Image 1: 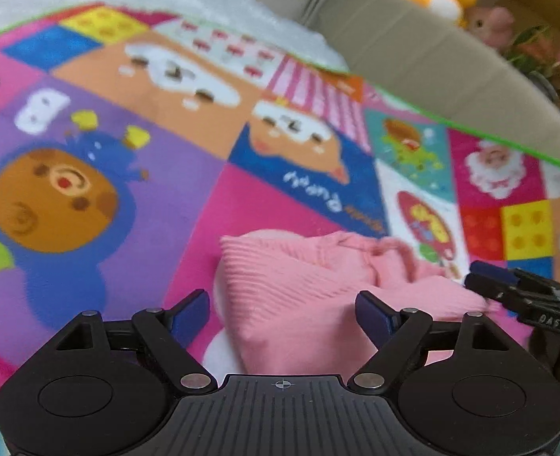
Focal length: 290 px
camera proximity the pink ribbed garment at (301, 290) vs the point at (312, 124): the pink ribbed garment at (301, 290)
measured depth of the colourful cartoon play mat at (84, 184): 15 centimeters
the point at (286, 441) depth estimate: 4 centimeters
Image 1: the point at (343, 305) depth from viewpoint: 15 centimeters
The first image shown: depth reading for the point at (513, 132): 41 centimeters
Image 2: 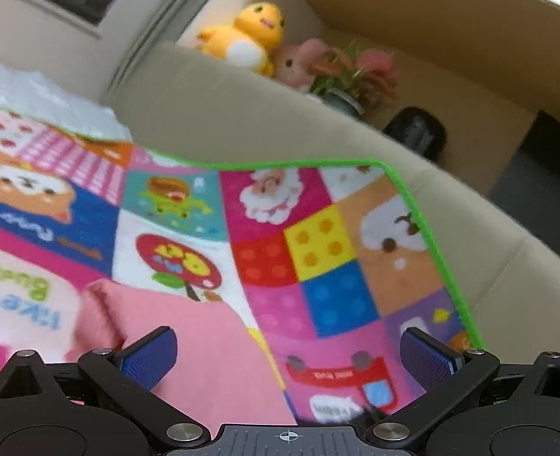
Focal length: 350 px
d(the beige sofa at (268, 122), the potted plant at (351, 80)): 27 centimeters
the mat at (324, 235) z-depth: 54 centimeters
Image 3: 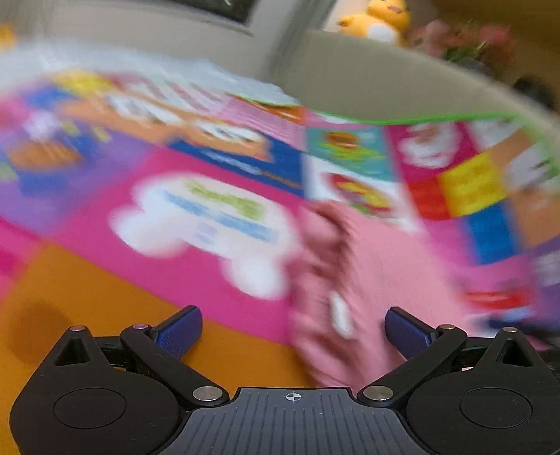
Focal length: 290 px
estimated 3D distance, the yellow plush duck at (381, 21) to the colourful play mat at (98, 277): 131 centimeters
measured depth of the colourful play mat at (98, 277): 14 centimeters
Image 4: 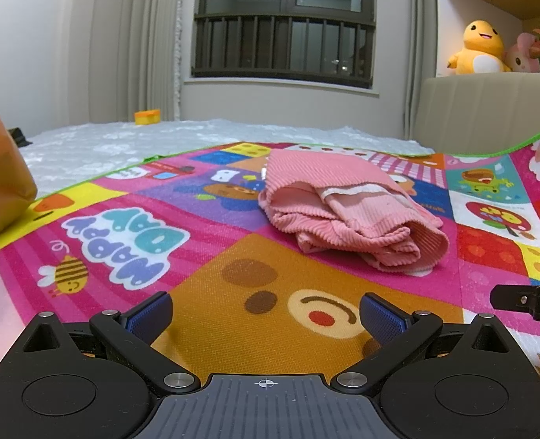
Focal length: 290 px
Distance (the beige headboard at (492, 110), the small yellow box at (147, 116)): 129 centimeters
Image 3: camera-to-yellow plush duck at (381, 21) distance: 94 centimeters
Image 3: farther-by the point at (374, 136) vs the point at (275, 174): 26 centimeters
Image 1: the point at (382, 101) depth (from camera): 58 centimeters
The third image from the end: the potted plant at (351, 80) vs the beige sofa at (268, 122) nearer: the beige sofa
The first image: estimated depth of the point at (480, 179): 46 centimeters
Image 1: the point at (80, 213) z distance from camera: 14 centimeters
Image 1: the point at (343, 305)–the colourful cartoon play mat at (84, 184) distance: 17 centimeters
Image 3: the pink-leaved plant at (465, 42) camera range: 57 centimeters
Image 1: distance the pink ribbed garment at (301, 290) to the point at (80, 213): 13 centimeters
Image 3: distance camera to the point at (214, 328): 16 centimeters
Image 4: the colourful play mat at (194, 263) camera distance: 22 centimeters
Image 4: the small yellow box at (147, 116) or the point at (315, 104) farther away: the point at (315, 104)
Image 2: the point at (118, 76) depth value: 168 centimeters
